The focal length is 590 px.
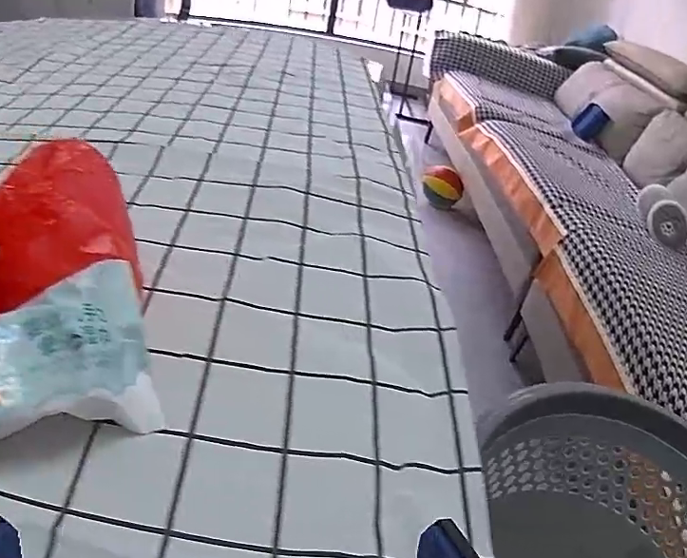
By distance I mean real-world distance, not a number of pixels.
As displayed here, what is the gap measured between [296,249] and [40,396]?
7.95 inches

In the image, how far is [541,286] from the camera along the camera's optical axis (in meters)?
1.42

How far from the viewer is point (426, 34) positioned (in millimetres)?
3756

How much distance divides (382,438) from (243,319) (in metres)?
0.10

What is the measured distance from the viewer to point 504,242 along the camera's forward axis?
5.705ft

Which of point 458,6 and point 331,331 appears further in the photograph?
point 458,6

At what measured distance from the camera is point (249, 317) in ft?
0.97

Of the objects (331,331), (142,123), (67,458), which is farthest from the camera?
(142,123)

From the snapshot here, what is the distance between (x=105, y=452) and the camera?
0.21 meters

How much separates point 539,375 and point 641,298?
470 millimetres

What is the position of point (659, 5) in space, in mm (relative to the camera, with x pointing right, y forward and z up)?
(1721, 2497, 1468)

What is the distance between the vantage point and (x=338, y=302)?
32.4 cm

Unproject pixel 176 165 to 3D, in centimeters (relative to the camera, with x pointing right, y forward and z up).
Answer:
(-12.5, 43.0, 8.9)

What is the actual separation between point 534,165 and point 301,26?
2.68m

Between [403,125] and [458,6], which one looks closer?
[403,125]

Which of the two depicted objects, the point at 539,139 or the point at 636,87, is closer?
the point at 539,139

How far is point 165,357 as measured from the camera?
25.7 cm

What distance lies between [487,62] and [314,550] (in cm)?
280.7

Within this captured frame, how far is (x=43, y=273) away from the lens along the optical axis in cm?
21.6

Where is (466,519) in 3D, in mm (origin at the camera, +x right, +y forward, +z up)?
(52, 214, -92)

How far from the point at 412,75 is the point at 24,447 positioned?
12.569 ft

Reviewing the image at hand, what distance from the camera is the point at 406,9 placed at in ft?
10.86

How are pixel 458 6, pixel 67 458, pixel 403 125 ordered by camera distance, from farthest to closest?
1. pixel 458 6
2. pixel 403 125
3. pixel 67 458
